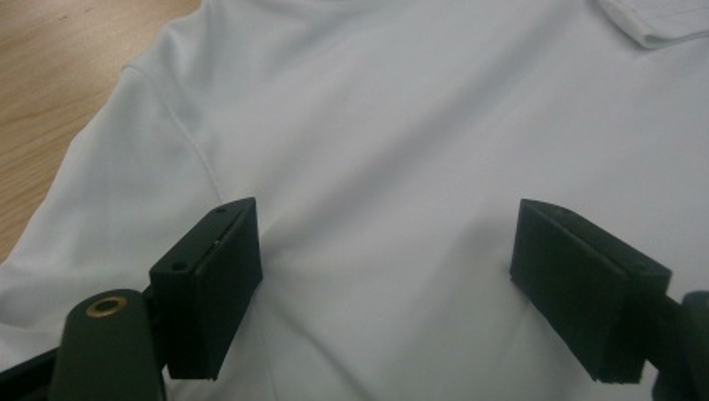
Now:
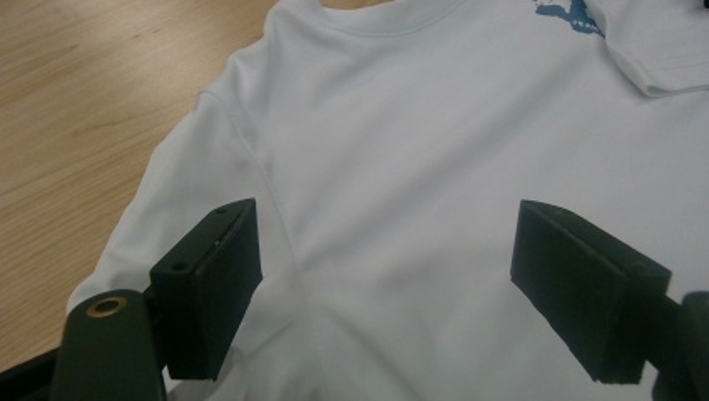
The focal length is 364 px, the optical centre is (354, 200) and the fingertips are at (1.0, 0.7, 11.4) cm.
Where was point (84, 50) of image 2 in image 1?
[3, 36]
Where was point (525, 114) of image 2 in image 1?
[508, 77]
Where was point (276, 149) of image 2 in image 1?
[221, 131]
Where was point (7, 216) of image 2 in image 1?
out of view
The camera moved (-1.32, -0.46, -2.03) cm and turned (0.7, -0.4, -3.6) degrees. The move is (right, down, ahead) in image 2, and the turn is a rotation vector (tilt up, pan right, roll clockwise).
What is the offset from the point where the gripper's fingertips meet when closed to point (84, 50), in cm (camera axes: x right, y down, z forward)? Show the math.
Match in image 1: (3, 36)
Lens distortion: small
Without the rotation = (3, 36) rotated by (-0.7, 0.4, 3.6) degrees = (21, 21)
Shift in x = 21 − 84 = -63 px
Pixels from centre = 21 − 354 = -333 px
Depth = (focal length × move right − pixels from centre × move ahead) / shift = (364 × (-1.32) − (-333) × (-2.03)) / (-63) = (-480.48 − 675.99) / (-63) = -1156.47 / (-63) = 18.4 cm
Right of the camera ≈ -13.8 cm
Down from the camera ≈ -7.7 cm
Offset = (right, down, depth) − fingertips = (-13.8, -7.7, 18.4) − (1.0, 0.7, 11.4) = (-14.8, -8.4, 7.0) cm
Between the fingers? no
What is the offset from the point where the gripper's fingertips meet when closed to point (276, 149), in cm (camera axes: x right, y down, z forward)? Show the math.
Match in image 1: (221, 131)
Lens distortion: small
Without the rotation = (221, 131) rotated by (-0.7, 0.4, 3.6) degrees = (229, 128)
Shift in x = 229 − 276 = -47 px
Pixels from centre = 229 − 354 = -125 px
Depth = (focal length × move right − pixels from centre × move ahead) / shift = (364 × (-1.32) − (-125) × (-2.03)) / (-47) = (-480.48 − 253.75) / (-47) = -734.23 / (-47) = 15.6 cm
Right of the camera = (x − centre x) × depth / focal length = (276 − 354) × 15.6 / 364 = -3.3 cm
Down from the camera = (y − centre y) × depth / focal length = (149 − 200) × 15.6 / 364 = -2.2 cm
Offset = (right, down, depth) − fingertips = (-3.3, -2.2, 15.6) − (1.0, 0.7, 11.4) = (-4.3, -2.9, 4.2) cm
Between the fingers? no
